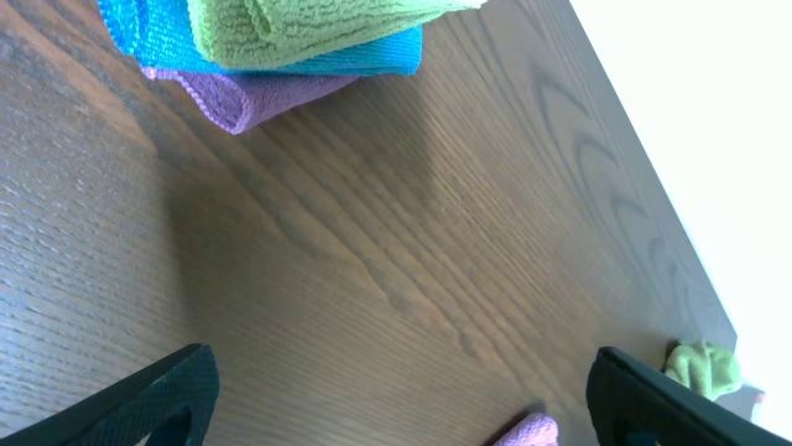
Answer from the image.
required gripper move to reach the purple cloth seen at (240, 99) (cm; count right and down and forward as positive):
[-7, -4, +12]
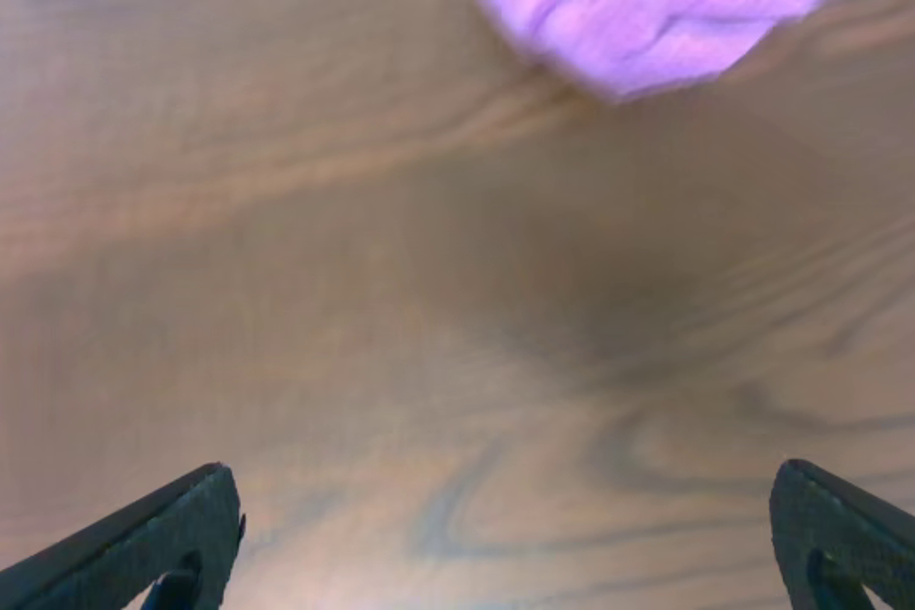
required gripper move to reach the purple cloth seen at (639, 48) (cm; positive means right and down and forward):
[+8, -7, +28]
